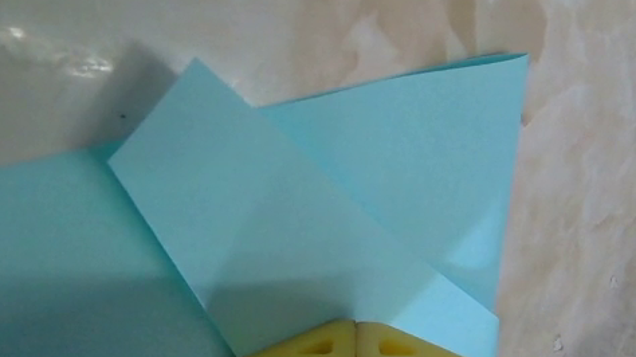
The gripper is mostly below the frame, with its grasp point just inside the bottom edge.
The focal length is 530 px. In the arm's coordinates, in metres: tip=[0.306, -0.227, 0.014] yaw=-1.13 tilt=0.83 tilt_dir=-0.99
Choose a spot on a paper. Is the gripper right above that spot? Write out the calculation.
Paper: pixel (89, 326)
Going straight down, the gripper lands at: (346, 343)
Offset right in the image ≈ -0.041 m
Offset up in the image ≈ 0.026 m
Image right, in the arm's axes = (cos(yaw), sin(yaw)) = (cos(-1.13), sin(-1.13)) = (0.427, -0.904)
Image up, in the arm's axes = (-sin(yaw), cos(yaw)) = (0.904, 0.427)
Move = offset right × image right + offset up × image up = -0.041 × (0.427, -0.904) + 0.026 × (0.904, 0.427) = (0.006, 0.048) m
New position = tip + move = (0.306, -0.227) + (0.006, 0.048) = (0.312, -0.179) m
Length of the move = √(0.006² + 0.048²) = 0.048 m
Lined up (within 0.02 m)? 0.048 ≥ 0.02, so no
